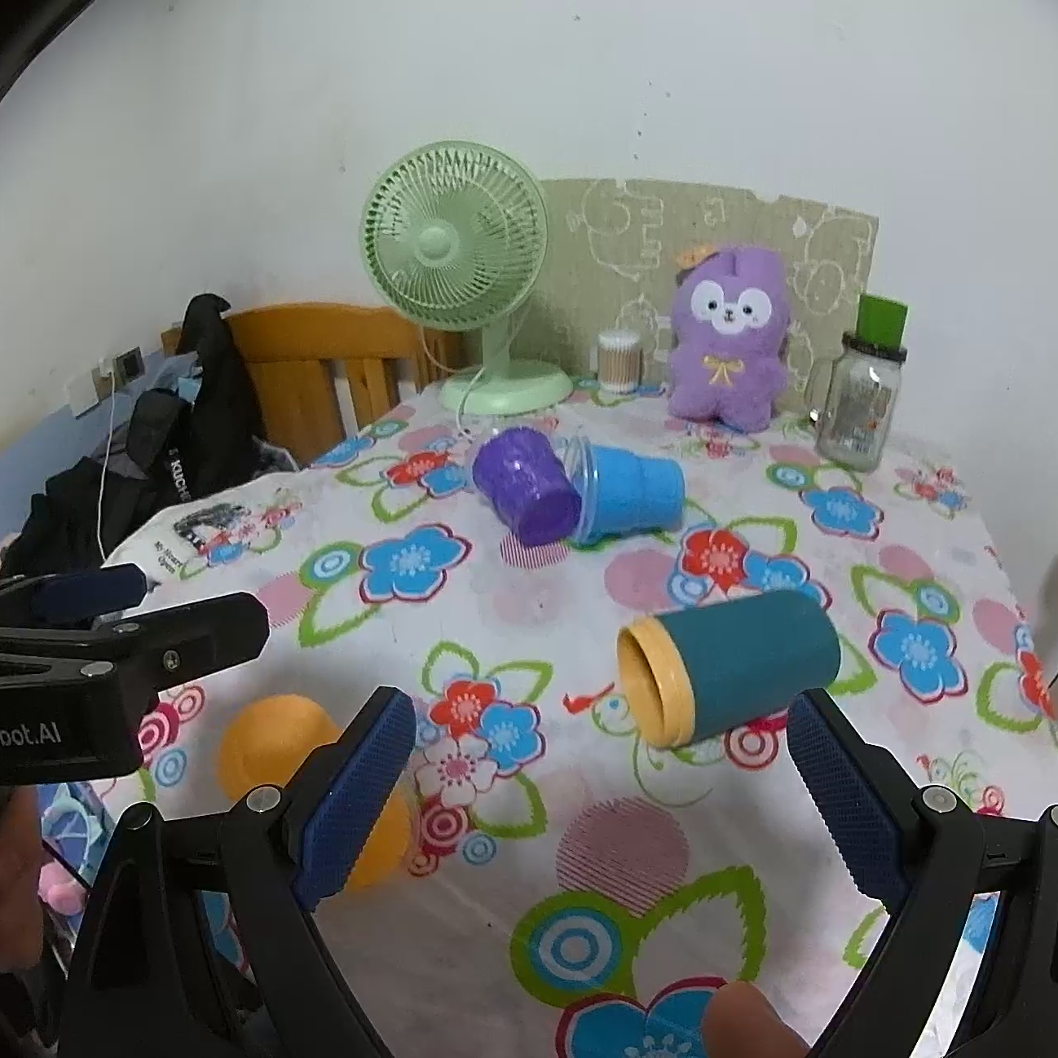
### If the arm's fingers were set just wide enough for the purple cup seen at (520,474), would they be too narrow for the purple plush toy?
yes

### If the camera were centred on the purple plush toy and should pan to centre the purple cup seen at (520,474), which pan direction would be an error, right or left?
right

### Were the wrist camera rolled upside down about its lens axis, would the purple plush toy show up to the left or right of the purple cup seen at (520,474)?
left

### With the purple cup seen at (520,474) in the right hand and the purple plush toy in the left, each pinched across its width, which hand has the larger gap between its fingers, right arm or left arm?
left arm

